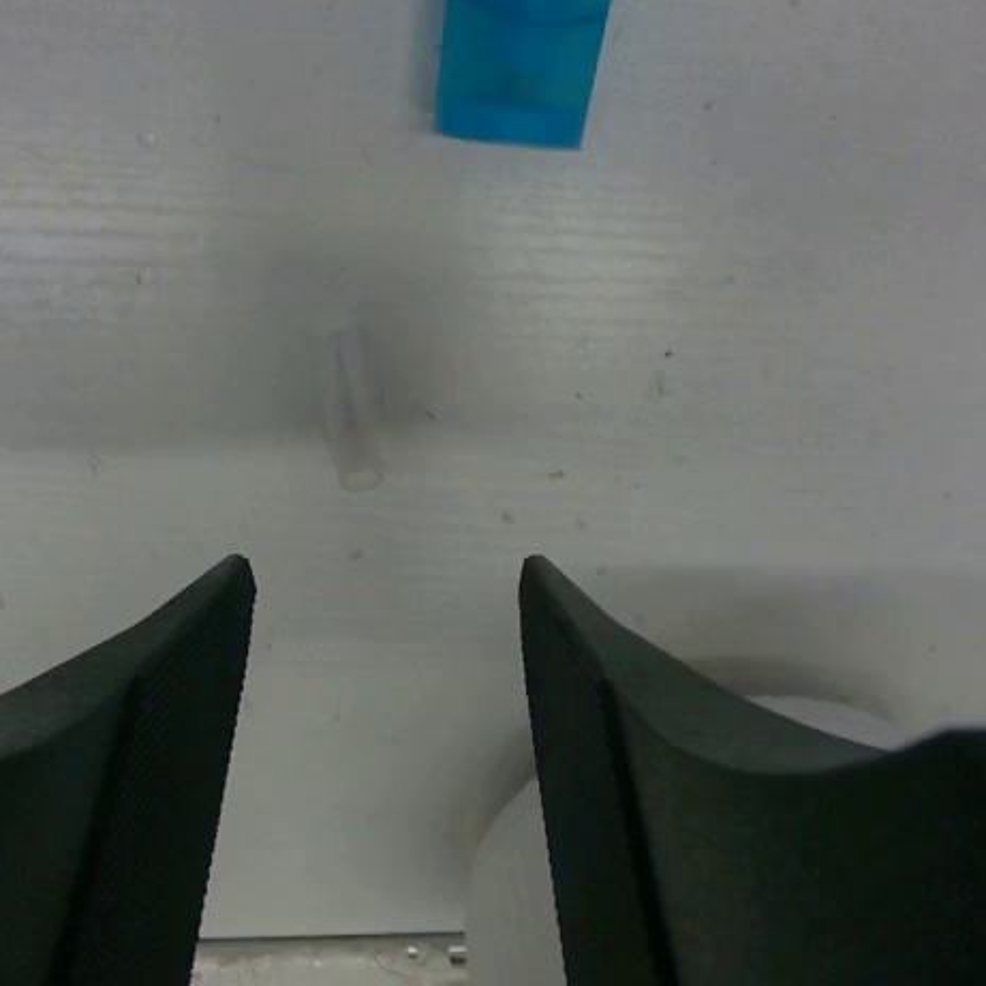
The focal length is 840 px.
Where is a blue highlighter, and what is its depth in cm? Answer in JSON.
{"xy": [525, 18], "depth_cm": 12.9}
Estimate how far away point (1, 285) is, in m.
0.159
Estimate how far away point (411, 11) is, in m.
0.140
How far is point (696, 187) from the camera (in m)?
0.159
